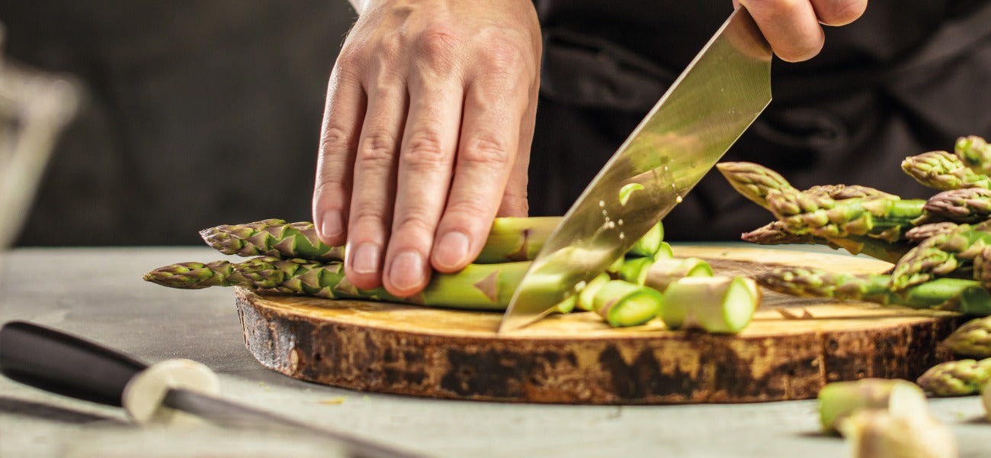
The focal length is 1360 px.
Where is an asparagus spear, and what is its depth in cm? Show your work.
Position in the image: (335, 282)
Endpoints: (148, 274), (552, 285)
Span in the image = √((552 - 148)² + (285 - 274)²) = 404 px
True span ≈ 15.5 cm
Distance from the camera = focal length × true span / span in the image = 1360 × 15.5 / 404 = 52.2 cm
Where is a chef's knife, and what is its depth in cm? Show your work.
Position in the image: (654, 168)
Endpoints: (499, 331), (764, 40)
Span in the image = √((764 - 499)² + (331 - 40)²) = 394 px
True span ≈ 15.1 cm
Distance from the camera = focal length × true span / span in the image = 1360 × 15.1 / 394 = 52.1 cm
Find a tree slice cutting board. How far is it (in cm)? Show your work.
Position in the image: (598, 350)
Endpoints: (251, 350), (960, 320)
Span in the image = √((960 - 251)² + (350 - 320)²) = 710 px
True span ≈ 24.0 cm
Distance from the camera = focal length × true span / span in the image = 1360 × 24.0 / 710 = 46.0 cm
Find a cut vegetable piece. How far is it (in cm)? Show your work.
Position in the image: (869, 398)
Endpoints: (819, 404), (925, 395)
Span in the image = √((925 - 819)² + (404 - 395)²) = 106 px
True span ≈ 3.2 cm
Distance from the camera = focal length × true span / span in the image = 1360 × 3.2 / 106 = 41.1 cm
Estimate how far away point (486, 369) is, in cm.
45.8
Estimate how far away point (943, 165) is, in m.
0.528
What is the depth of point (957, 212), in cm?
50.7
